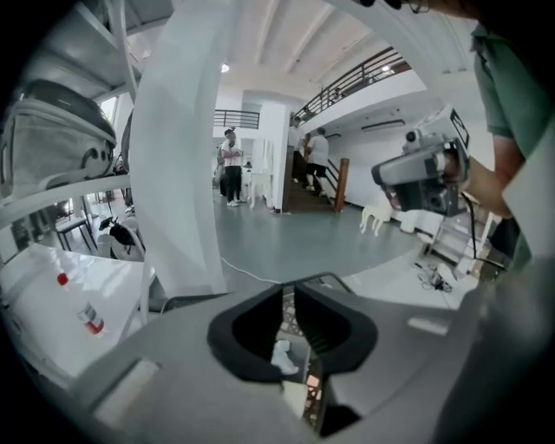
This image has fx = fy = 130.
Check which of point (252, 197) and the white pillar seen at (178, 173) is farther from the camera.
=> Point (252, 197).
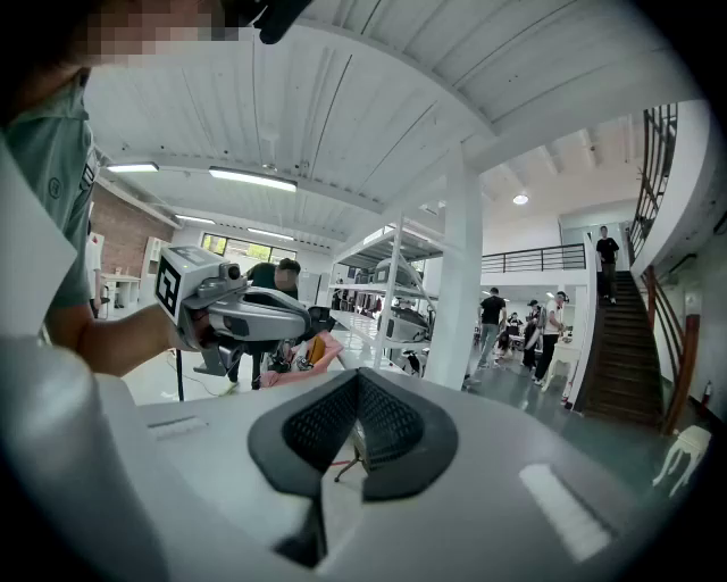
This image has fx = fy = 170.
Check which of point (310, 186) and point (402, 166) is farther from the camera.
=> Point (310, 186).
